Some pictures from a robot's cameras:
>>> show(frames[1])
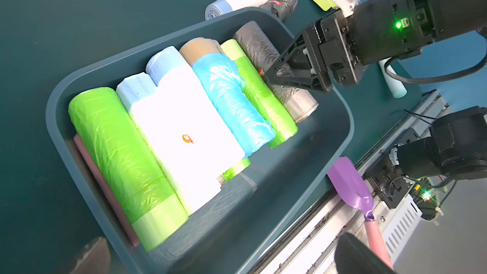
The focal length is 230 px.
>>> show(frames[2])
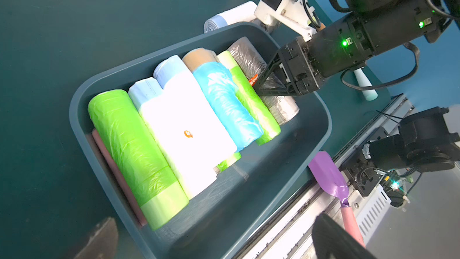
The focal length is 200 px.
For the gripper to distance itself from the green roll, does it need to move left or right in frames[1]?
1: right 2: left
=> 1
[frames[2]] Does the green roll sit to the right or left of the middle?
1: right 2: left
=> 2
